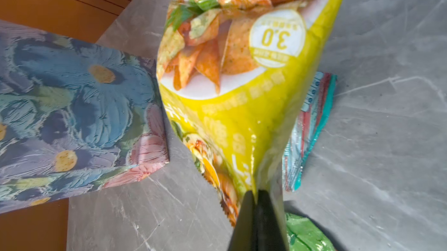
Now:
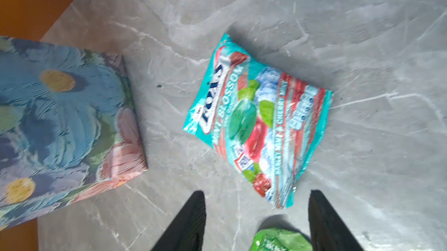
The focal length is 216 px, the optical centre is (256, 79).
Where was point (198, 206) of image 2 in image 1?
on the gripper
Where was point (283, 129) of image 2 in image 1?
hidden
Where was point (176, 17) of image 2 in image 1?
hidden
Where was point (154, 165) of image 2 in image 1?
[175, 158]
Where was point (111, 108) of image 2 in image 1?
[142, 102]
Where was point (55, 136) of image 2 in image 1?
[96, 118]
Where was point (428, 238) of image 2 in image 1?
[436, 220]
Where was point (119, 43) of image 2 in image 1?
[152, 49]
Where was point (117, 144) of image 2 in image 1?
[145, 134]
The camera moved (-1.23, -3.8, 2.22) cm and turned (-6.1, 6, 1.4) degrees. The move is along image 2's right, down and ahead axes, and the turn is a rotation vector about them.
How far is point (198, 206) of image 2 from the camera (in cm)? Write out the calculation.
In image 1: it moves with the camera, so can't triangulate
Depth: about 8.5 cm
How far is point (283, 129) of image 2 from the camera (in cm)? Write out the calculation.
In image 1: hidden, so can't triangulate
Depth: about 20.5 cm
